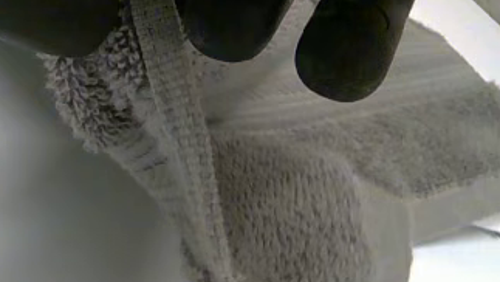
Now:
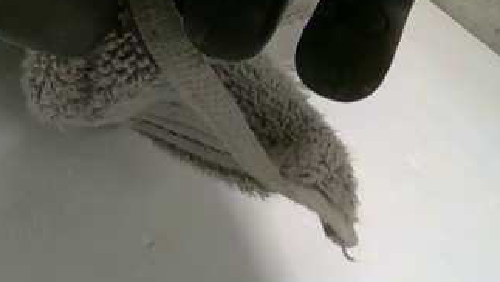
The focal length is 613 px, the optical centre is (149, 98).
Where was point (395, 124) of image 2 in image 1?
out of view
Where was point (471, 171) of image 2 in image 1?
out of view
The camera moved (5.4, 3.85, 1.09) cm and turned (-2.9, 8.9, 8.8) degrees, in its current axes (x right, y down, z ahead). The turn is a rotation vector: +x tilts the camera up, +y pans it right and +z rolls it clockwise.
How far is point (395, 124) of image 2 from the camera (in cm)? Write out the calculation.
Same point in image 1: out of view, so can't triangulate
Estimated depth ~ 38.0 cm
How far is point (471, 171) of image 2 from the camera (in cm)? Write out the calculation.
Same point in image 1: out of view, so can't triangulate
Estimated depth ~ 38.4 cm
